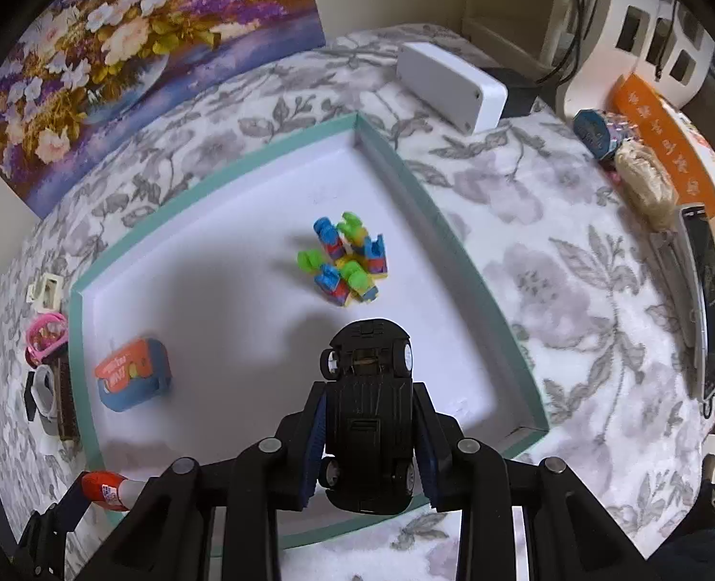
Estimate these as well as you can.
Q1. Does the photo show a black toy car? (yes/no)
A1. Yes

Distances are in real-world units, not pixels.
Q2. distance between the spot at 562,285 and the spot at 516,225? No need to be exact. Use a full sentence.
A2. The vector from the spot at 562,285 to the spot at 516,225 has a length of 5 cm.

